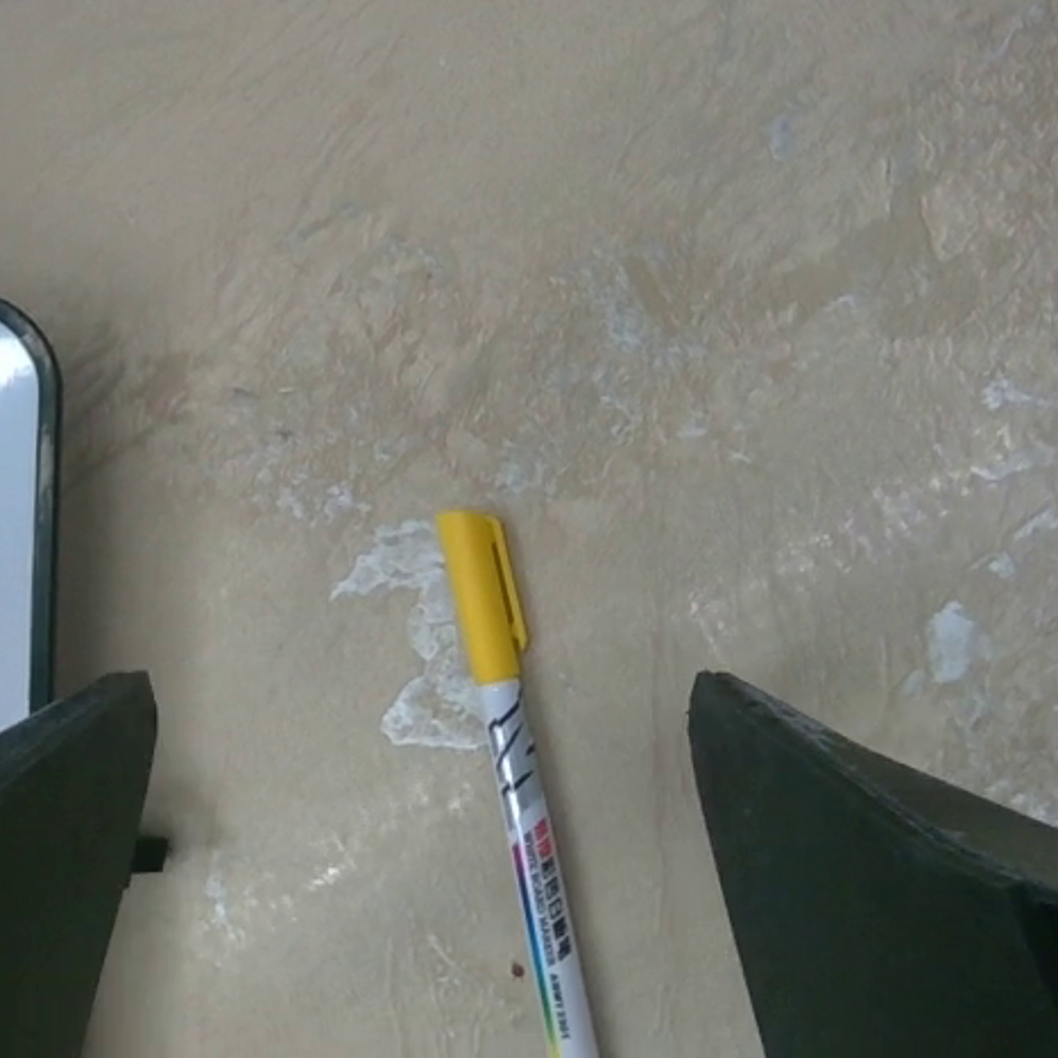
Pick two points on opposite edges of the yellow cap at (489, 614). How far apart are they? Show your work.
Physical size ≈ 4.0 cm
Edge pixels: (467, 514), (504, 679)
Apparent size = √((504 - 467)² + (679 - 514)²) = 169 px
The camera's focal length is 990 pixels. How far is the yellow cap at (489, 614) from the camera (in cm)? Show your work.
Depth = focal length · physical size / apparent size = 990 · 4.0 / 169 = 23.4 cm
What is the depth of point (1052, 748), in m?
0.191
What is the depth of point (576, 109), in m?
0.240
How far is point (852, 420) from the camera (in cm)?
21.0
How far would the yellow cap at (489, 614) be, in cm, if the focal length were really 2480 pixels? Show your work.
Depth = focal length · physical size / apparent size = 2480 · 4.0 / 169 = 58.7 cm
